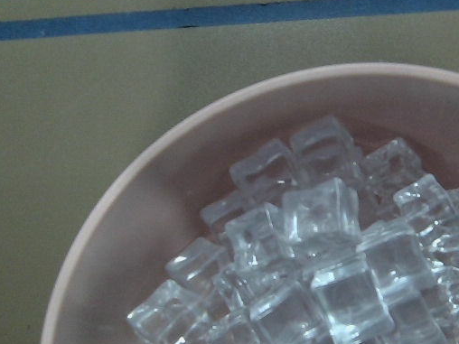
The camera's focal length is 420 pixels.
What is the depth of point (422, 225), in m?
0.163
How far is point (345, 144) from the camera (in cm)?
16.3
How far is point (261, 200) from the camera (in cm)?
16.3
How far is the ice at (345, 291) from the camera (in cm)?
15.0
